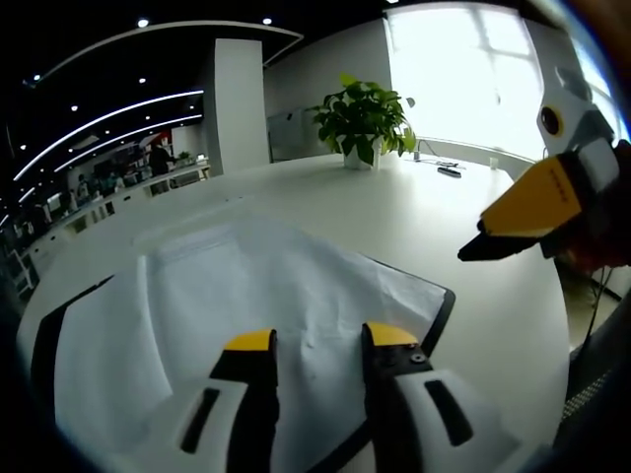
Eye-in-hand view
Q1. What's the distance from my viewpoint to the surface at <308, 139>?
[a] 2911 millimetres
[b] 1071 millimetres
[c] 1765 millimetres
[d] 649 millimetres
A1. a

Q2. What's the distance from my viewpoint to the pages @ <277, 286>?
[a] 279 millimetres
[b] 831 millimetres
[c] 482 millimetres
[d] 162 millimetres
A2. d

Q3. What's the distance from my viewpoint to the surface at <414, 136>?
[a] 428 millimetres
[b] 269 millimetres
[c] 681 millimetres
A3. c

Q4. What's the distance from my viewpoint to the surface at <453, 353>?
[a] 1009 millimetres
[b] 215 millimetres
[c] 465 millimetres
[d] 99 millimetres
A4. d

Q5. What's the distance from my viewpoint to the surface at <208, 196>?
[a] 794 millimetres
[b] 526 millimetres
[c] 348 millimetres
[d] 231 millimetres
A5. b

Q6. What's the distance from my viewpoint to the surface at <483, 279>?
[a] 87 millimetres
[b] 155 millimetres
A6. b

